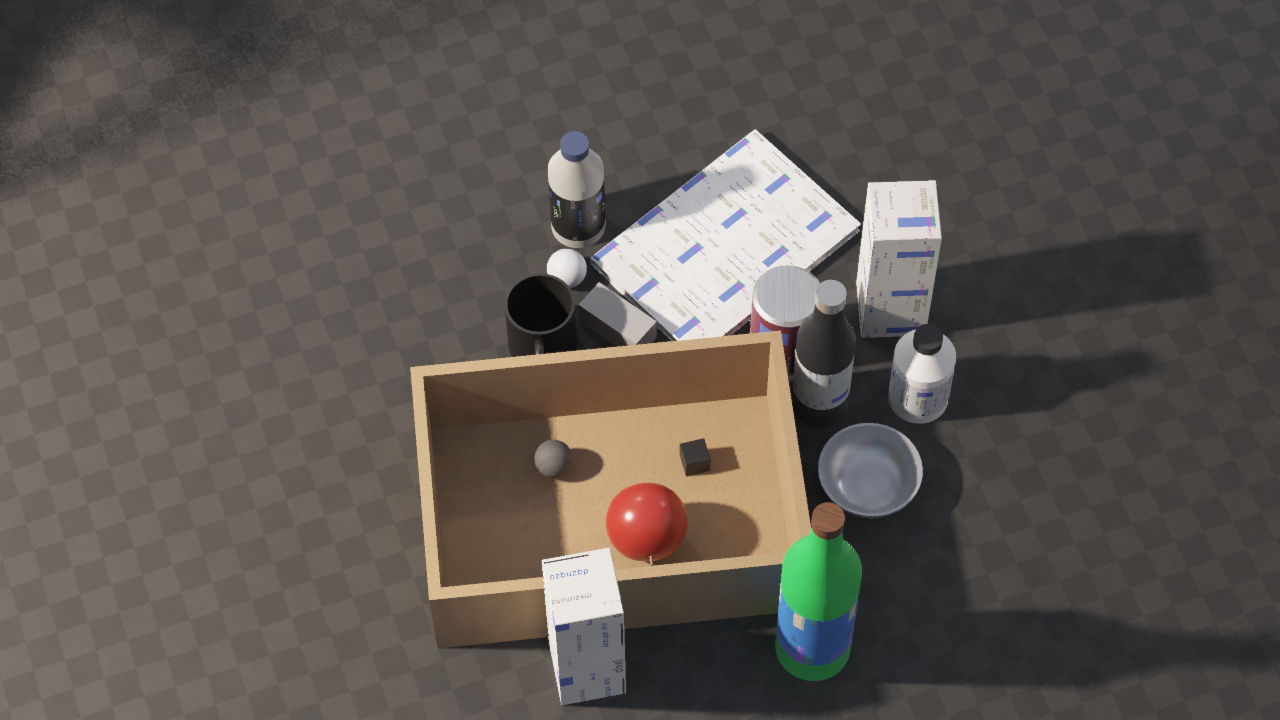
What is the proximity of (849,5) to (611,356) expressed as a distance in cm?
60.1

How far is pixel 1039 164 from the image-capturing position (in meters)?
3.14

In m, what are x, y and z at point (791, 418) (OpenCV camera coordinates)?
(0.153, 0.059, 2.852)

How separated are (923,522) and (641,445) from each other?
30.5 cm

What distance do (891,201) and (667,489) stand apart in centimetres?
37.0

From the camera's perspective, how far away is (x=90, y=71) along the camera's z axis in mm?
3206

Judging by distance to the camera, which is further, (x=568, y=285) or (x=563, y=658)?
(x=568, y=285)

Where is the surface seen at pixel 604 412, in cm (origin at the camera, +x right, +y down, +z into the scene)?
(-3.7, 5.5, 298.9)

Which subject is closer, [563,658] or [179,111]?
[563,658]

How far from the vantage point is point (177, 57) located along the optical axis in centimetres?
321.4

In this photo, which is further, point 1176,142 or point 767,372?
point 1176,142

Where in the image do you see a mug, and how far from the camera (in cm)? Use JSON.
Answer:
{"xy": [540, 316], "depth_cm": 304.4}

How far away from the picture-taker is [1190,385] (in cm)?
300.3

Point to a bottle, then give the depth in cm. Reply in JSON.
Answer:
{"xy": [576, 192], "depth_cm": 299.0}

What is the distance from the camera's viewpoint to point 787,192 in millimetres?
3105

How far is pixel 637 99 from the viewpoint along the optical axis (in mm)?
3183

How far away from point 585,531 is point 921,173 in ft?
1.88

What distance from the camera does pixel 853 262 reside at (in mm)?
3079

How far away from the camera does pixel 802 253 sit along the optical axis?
3067 millimetres
